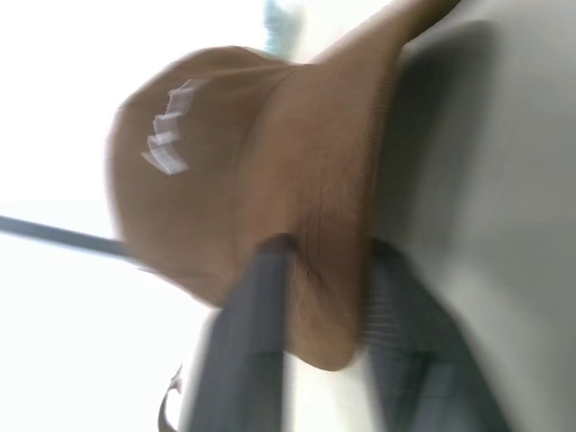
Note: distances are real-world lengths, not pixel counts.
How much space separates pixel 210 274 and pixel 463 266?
117mm

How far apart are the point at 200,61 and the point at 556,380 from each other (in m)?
0.22

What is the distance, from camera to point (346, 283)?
88mm

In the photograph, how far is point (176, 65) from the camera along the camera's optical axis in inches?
8.32

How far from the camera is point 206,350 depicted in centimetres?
6.5

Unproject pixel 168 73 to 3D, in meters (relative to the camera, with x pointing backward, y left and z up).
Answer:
(-0.207, 0.070, 0.085)

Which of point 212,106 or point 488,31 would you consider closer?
point 488,31

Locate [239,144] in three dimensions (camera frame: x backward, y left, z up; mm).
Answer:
(-167, 23, 34)

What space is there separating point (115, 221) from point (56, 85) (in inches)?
32.01

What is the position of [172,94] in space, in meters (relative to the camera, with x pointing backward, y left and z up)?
(-0.190, 0.063, 0.066)

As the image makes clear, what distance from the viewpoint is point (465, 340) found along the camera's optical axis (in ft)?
0.21

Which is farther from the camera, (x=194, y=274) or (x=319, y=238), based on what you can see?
(x=194, y=274)

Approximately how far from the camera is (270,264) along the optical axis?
0.249 ft

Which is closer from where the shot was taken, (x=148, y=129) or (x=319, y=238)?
(x=319, y=238)

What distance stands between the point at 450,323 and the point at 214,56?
0.21 metres

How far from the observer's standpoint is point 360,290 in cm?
8.4

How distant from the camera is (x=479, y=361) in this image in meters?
0.06

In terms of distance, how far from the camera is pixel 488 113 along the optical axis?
119mm

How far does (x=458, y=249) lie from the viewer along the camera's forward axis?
11.2 centimetres

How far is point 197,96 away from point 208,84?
0.01 meters
